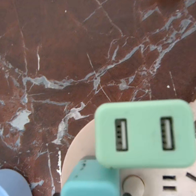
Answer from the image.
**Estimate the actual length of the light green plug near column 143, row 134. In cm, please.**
Approx. 4.0 cm.

